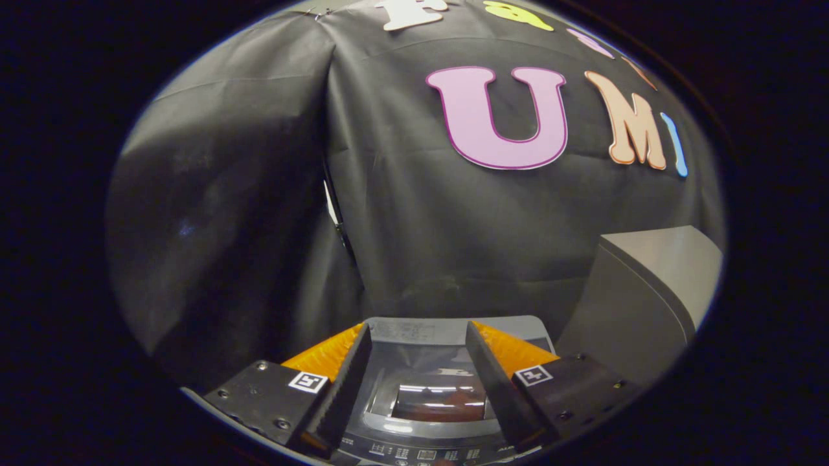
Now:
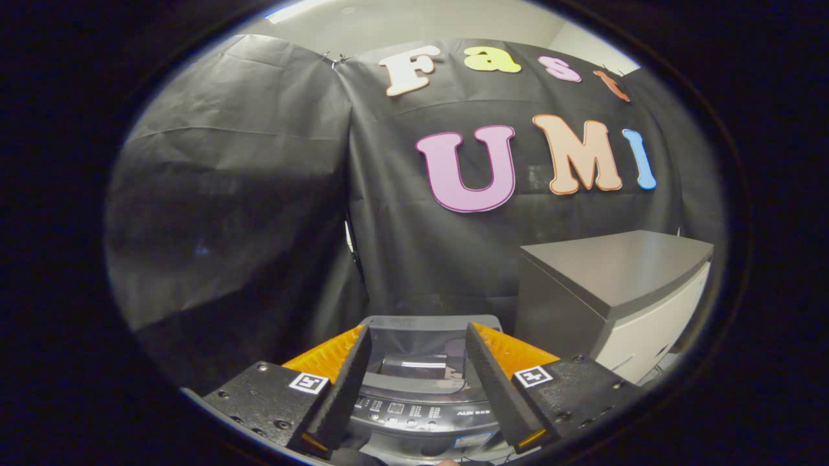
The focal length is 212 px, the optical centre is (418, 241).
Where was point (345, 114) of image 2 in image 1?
[324, 52]
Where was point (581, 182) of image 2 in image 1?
[636, 153]
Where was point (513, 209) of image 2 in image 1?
[561, 172]
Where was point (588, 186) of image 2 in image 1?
[641, 160]
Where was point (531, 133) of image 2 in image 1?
[582, 88]
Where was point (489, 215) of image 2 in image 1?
[531, 176]
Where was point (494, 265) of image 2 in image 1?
[531, 246]
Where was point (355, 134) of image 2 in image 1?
[337, 70]
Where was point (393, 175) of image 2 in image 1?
[392, 115]
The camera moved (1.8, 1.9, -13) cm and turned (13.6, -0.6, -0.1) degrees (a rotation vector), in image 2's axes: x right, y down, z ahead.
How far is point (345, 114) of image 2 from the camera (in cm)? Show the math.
In image 1: (324, 52)
Lens distortion: too large to triangulate
Estimated depth ~ 38.9 cm
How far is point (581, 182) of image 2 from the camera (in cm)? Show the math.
In image 1: (636, 153)
Lens distortion: too large to triangulate
Estimated depth ~ 32.5 cm
